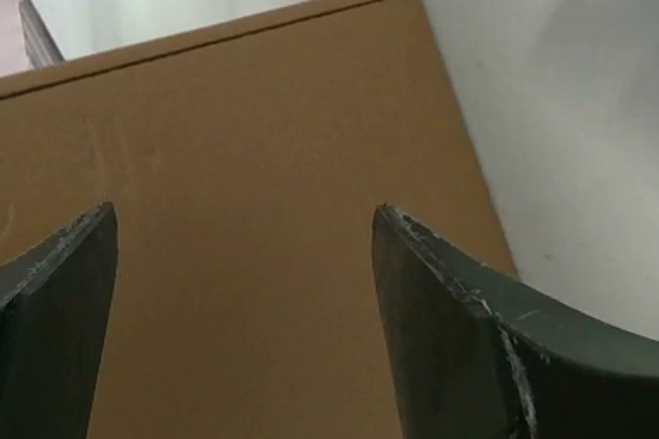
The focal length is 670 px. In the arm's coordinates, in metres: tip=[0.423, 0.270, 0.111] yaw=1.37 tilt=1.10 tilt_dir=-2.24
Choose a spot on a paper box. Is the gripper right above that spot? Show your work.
Paper box: at (209, 166)
Going straight down, the gripper lands at: (526, 121)
Gap right in the image ≈ -0.036 m
Gap up in the image ≈ -0.008 m
Image right, in the arm's axes = (cos(yaw), sin(yaw)) = (cos(1.37), sin(1.37)) = (0.199, 0.980)
Image up, in the arm's axes = (-sin(yaw), cos(yaw)) = (-0.980, 0.199)
Move = gap right × image right + gap up × image up = -0.036 × (0.199, 0.980) + (-0.008) × (-0.980, 0.199) = (0.001, -0.037) m
Target = tip + move = (0.423, 0.270) + (0.001, -0.037) = (0.424, 0.233) m
Distance to move = √(0.001² + (-0.037)²) = 0.037 m
Lined up (within 0.02 m)? 0.037 ≥ 0.02, so no
